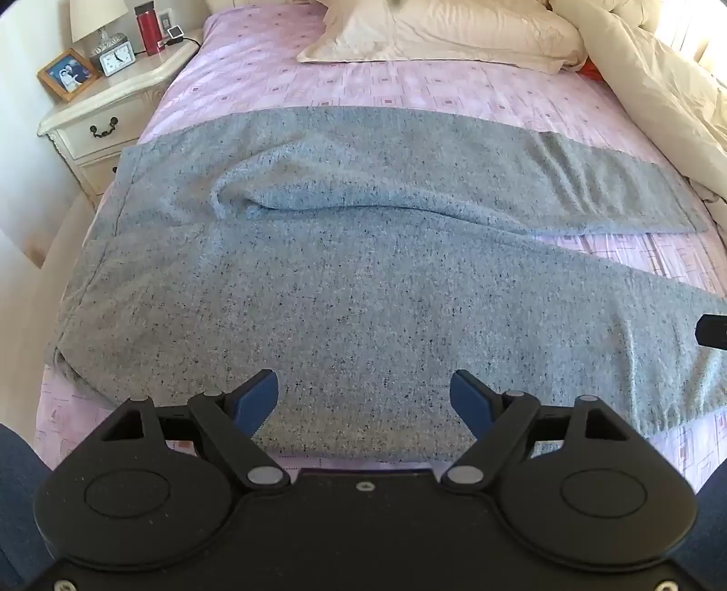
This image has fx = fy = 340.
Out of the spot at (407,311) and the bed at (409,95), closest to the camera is the spot at (407,311).
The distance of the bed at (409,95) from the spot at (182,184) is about 324 mm.
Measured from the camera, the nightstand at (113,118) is 655 mm away.
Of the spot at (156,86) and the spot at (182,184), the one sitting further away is the spot at (156,86).
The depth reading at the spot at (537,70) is 527 mm.
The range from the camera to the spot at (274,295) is 259 mm.
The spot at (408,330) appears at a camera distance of 246 mm.
